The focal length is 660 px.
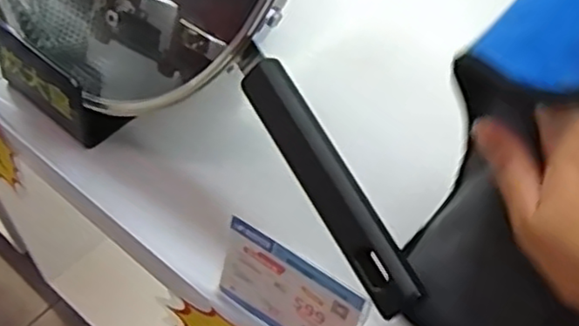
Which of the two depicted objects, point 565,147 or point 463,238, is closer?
point 565,147

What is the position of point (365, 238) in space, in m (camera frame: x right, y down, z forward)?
(0.041, 0.041, 0.362)

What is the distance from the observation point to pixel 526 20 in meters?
0.340

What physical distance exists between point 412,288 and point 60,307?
78.8cm

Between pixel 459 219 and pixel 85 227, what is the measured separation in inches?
26.44

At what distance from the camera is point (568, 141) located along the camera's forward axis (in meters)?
0.315

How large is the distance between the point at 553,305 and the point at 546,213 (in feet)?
0.158

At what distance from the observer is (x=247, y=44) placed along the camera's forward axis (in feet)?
1.362

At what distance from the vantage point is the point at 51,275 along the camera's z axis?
899 mm

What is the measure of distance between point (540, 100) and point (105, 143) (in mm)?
331

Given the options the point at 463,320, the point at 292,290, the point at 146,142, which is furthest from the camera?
the point at 146,142

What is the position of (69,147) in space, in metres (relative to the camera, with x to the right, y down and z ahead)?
(-0.179, -0.012, 0.525)

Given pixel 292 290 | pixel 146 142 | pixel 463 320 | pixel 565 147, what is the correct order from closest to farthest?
pixel 565 147 → pixel 463 320 → pixel 292 290 → pixel 146 142

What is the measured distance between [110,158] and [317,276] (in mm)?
225

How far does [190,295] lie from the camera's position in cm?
43.4

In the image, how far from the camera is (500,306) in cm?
34.2

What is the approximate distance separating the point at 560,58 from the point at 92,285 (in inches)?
29.47

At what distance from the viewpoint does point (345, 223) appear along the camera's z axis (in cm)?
36.8

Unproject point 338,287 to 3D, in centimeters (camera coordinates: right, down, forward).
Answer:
(2.8, 7.1, 37.8)

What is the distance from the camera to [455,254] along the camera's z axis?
1.183ft

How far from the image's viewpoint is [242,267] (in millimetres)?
417

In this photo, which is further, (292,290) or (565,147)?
(292,290)

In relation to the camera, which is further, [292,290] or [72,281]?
[72,281]
